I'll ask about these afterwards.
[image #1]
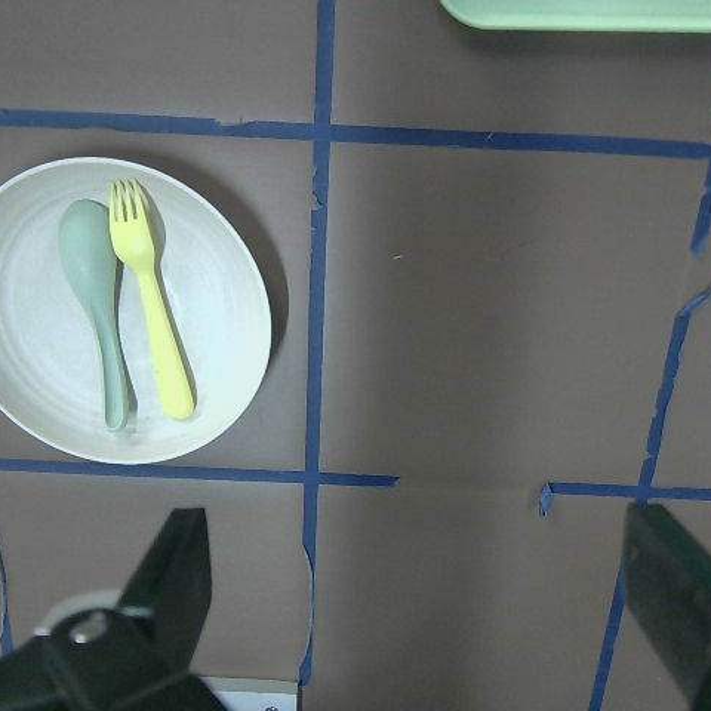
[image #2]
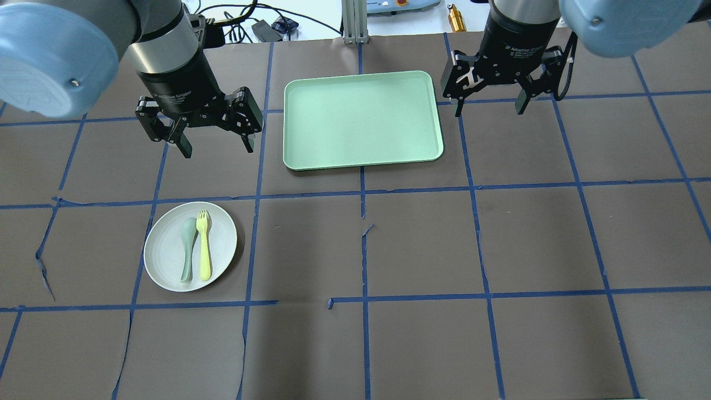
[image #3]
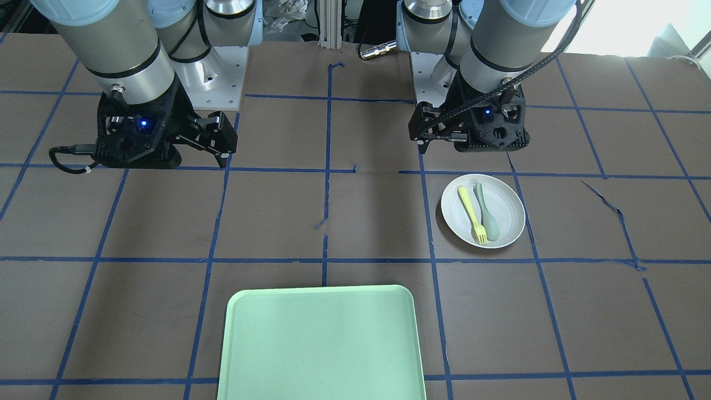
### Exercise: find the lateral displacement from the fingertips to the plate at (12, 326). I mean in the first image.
245mm left

